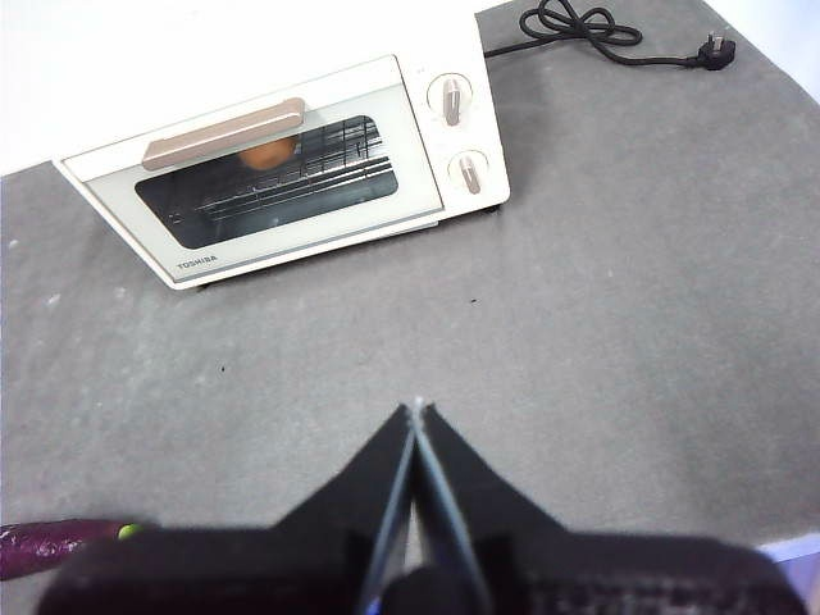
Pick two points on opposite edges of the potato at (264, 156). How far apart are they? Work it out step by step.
True size ≈ 4.7 cm
Edge pixels: (243, 163), (295, 148)
Apparent size = √((295 - 243)² + (163 - 148)²) = 54 px
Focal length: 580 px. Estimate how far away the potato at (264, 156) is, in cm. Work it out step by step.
Distance = focal length · true size / apparent size = 580 · 4.7 / 54 = 50.5 cm
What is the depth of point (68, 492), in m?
0.508
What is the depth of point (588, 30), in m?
0.707
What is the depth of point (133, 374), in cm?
57.4
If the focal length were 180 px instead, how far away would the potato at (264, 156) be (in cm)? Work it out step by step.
Distance = focal length · true size / apparent size = 180 · 4.7 / 54 = 15.7 cm
